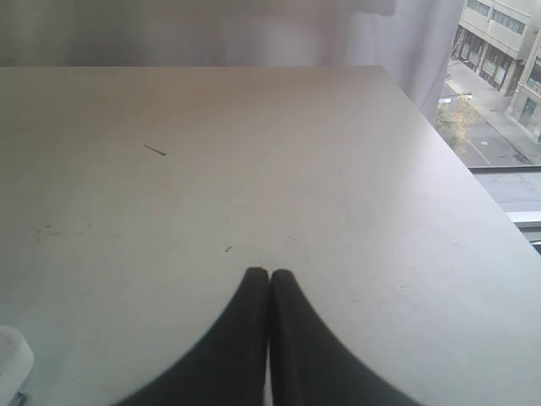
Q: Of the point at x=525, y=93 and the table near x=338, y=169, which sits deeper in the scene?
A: point at x=525, y=93
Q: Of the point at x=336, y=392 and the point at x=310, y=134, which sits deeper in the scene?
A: point at x=310, y=134
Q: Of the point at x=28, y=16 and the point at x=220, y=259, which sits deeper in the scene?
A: point at x=28, y=16
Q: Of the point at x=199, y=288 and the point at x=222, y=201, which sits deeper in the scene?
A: point at x=222, y=201
